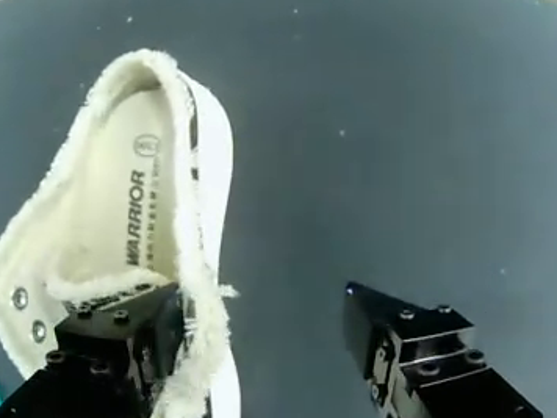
Question: Depth to pixel (327, 47), please. Use cm.
Answer: 18.0 centimetres

Question: depth from camera for pixel (539, 215)
Use cm.
Answer: 17.1 centimetres

Question: How far away from the viewer does pixel (445, 71) sit, in cm?
Answer: 17.5 centimetres

